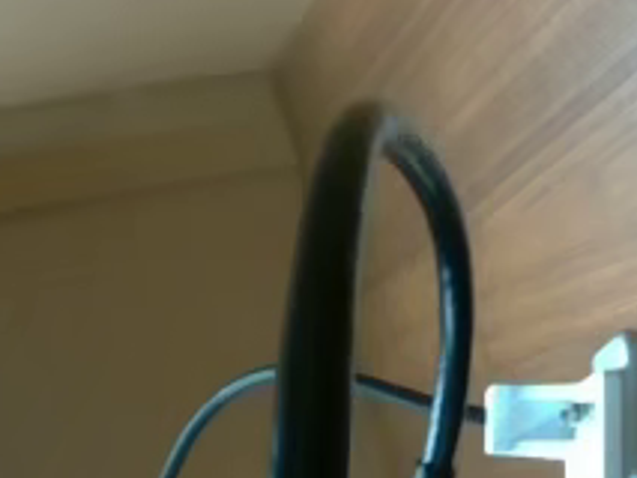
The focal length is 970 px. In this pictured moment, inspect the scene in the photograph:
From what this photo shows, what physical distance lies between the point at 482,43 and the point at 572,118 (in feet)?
0.359

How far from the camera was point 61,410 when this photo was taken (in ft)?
3.071

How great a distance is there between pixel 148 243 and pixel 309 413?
0.941 m

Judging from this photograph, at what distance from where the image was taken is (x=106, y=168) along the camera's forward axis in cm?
100.1

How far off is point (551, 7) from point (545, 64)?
0.038 meters

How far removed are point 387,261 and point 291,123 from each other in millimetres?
230

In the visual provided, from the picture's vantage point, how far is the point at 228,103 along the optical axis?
1.064 m

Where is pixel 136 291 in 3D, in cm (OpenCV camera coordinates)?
(-18.6, 5.4, 98.4)

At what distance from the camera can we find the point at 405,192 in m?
0.874

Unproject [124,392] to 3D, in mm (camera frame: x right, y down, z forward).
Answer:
(-194, 154, 958)

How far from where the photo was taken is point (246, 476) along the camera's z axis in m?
0.982

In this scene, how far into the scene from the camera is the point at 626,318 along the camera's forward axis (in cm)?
63.4

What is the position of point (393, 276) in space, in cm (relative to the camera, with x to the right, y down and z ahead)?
(7.1, 3.6, 93.4)

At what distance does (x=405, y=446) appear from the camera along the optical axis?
3.236 ft

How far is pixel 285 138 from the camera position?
3.539 ft

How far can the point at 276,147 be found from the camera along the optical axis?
1.073 meters
